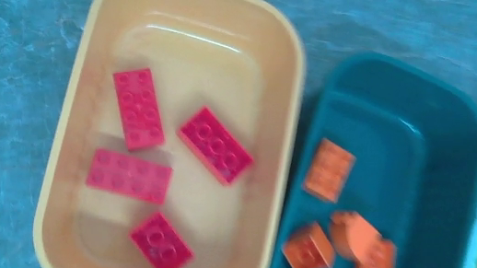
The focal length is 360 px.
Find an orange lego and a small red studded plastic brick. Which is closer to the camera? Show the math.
Orange lego: at (331, 165), depth ≈ 32.8 cm
Small red studded plastic brick: at (159, 243), depth ≈ 28.7 cm
Depths: 28.7 < 32.8
Closer to the camera: small red studded plastic brick
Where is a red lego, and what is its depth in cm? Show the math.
Location: (135, 89)
Edge pixels: (131, 70), (146, 146)
Span in the image = √((146 − 131)² + (146 − 70)²) = 77 px
Physical span ≈ 6.3 cm
Distance from the camera = focal length × physical span / span in the image = 360 × 6.3 / 77 = 29.5 cm
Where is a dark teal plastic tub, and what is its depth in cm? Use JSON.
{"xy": [413, 133], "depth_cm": 36.9}
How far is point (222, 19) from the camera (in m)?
0.30
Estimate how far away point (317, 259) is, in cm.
31.4
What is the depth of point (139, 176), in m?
0.29
